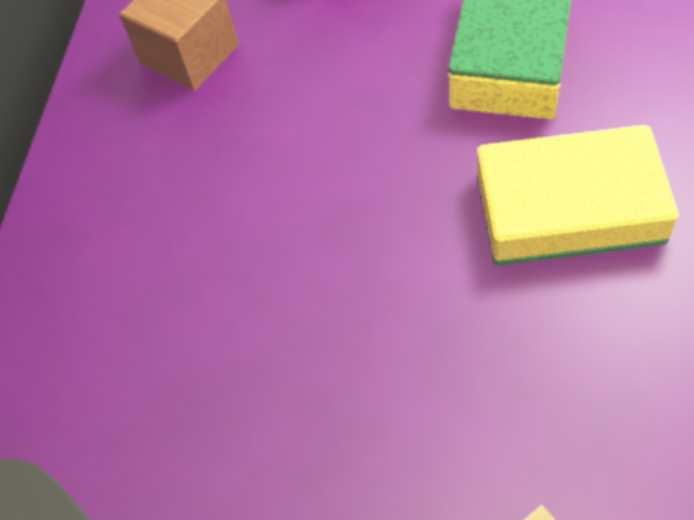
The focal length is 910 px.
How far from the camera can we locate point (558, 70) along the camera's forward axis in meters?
0.567

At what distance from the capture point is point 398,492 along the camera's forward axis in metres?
0.482

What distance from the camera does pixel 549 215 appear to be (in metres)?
0.523

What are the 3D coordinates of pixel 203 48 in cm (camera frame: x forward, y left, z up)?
(62.7, 9.6, 14.4)

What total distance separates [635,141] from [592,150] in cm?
2.7

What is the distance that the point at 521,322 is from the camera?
1.720ft

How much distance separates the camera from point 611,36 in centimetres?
63.0

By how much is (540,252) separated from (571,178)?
1.88 inches

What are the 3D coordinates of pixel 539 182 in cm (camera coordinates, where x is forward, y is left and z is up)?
(53.5, -11.4, 4.6)

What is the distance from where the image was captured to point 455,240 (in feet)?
1.829

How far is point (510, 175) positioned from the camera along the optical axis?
21.25 inches

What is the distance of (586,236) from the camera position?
0.523 metres

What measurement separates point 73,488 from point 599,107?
0.399 m

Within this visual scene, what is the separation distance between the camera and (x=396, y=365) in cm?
51.9

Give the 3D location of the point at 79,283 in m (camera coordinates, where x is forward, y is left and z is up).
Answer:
(0.570, 0.163, -0.014)
